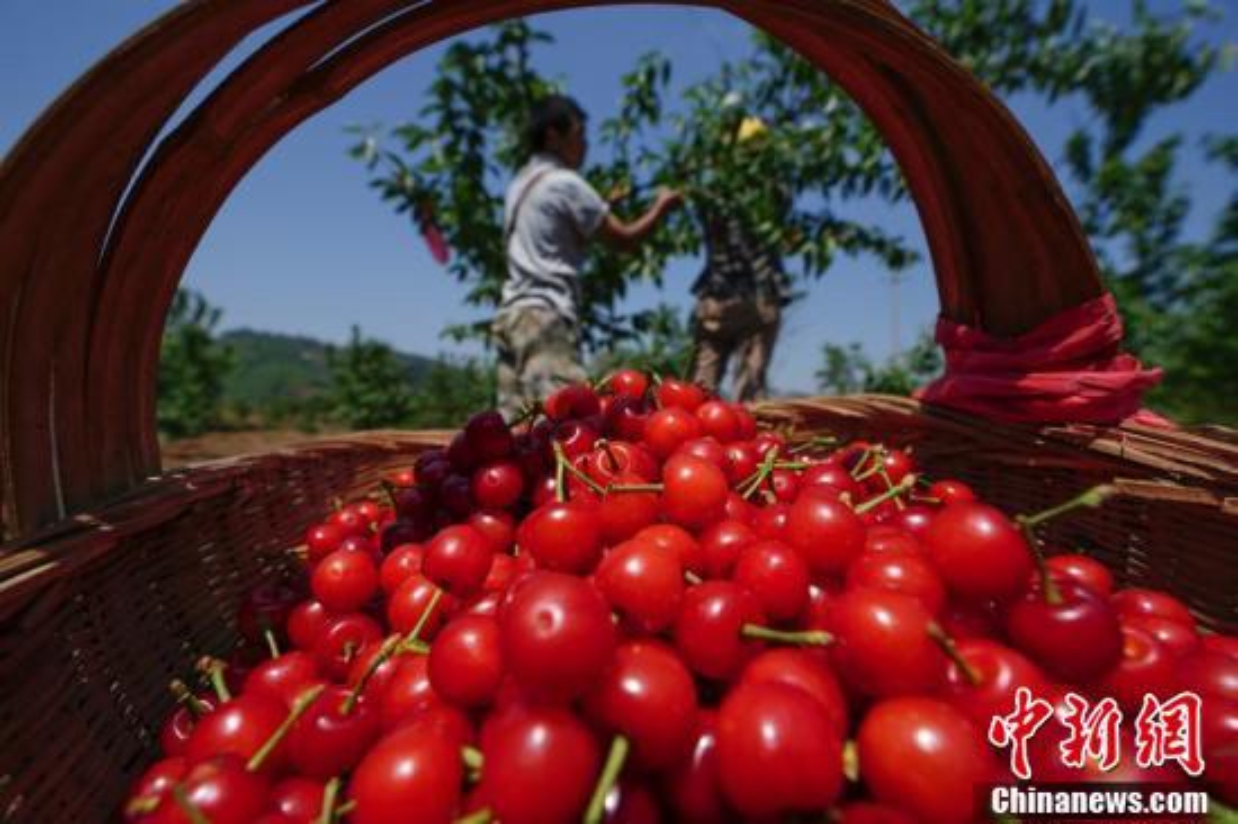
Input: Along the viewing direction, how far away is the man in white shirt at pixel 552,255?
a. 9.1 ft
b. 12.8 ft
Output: a.
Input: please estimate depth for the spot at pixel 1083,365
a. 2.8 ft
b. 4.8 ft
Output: b.
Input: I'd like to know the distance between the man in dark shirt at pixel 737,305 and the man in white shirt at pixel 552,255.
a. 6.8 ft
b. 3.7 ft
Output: b.
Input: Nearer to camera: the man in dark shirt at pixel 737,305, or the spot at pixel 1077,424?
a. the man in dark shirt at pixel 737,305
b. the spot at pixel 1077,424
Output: b.
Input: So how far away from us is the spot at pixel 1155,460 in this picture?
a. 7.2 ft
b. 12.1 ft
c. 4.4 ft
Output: c.
